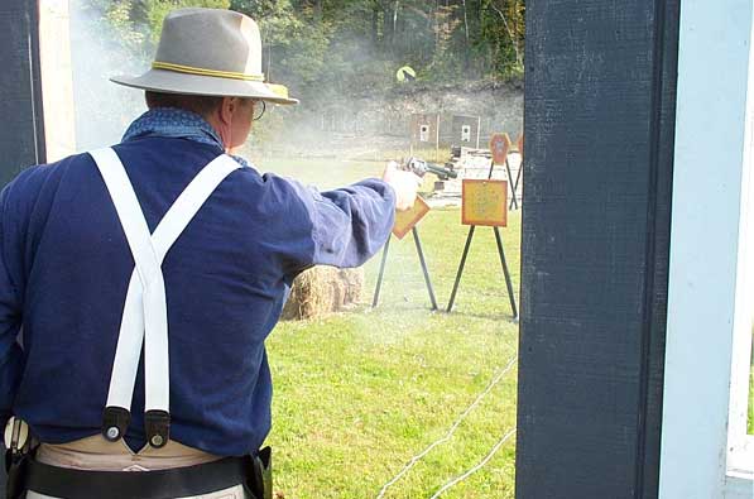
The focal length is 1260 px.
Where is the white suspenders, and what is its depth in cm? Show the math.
Position in the image: (148, 296)
Opposite edges: (120, 437), (211, 162)
Size in pixels = √((211 - 120)² + (437 - 162)²) = 290 px
True size ≈ 51.4 cm
Depth = focal length · true size / size in pixels = 1260 · 51.4 / 290 = 223.3 cm
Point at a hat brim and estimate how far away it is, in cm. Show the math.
Position in the image: (201, 86)
Opposite edges: (110, 78), (297, 99)
Size in pixels = √((297 - 110)² + (99 - 78)²) = 188 px
True size ≈ 35.0 cm
Depth = focal length · true size / size in pixels = 1260 · 35.0 / 188 = 234.6 cm
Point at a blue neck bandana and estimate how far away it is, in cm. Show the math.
Position in the image: (176, 128)
Opposite edges: (135, 120), (248, 163)
Size in pixels = √((248 - 135)² + (163 - 120)²) = 121 px
True size ≈ 22.3 cm
Depth = focal length · true size / size in pixels = 1260 · 22.3 / 121 = 232.2 cm
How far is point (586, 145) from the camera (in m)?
2.137
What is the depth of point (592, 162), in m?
2.135
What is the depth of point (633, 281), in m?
2.131
